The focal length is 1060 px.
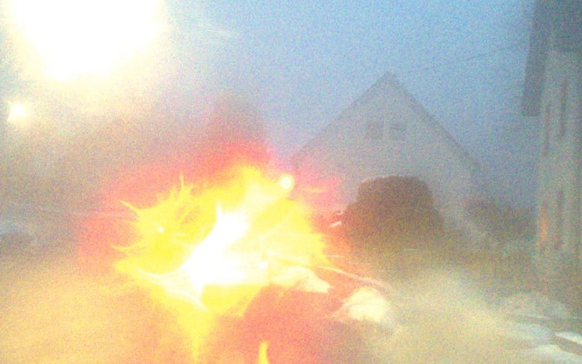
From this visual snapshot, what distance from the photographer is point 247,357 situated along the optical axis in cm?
1215

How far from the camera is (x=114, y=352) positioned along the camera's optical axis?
476 inches

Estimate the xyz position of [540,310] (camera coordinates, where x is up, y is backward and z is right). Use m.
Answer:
(-2.03, -17.51, 4.14)

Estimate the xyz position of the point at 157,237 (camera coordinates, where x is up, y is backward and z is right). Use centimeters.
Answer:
(-182, -3667, -463)

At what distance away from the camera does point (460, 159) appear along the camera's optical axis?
184 ft

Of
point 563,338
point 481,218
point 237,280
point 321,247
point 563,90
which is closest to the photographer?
point 563,338

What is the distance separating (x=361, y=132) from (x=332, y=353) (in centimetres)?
4390

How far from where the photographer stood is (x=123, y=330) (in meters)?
14.9

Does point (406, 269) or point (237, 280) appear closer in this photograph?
point (237, 280)

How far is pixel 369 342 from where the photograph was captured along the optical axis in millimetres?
14044

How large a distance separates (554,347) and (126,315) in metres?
7.20

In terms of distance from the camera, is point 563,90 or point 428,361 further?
point 563,90

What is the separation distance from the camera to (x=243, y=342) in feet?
44.6

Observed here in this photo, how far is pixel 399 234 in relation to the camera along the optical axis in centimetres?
2371

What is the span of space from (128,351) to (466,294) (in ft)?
25.2

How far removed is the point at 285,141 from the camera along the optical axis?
1566 inches

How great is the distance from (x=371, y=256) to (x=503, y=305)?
9.46 meters

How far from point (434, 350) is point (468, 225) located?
1530 inches

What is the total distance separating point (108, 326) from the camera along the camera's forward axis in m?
14.9

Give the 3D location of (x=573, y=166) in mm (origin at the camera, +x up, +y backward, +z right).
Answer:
(352, -25082, 6704)

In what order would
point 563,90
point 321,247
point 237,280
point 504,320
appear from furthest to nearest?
point 321,247
point 563,90
point 237,280
point 504,320

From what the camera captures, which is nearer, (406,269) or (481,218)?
(406,269)

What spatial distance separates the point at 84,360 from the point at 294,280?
532 inches
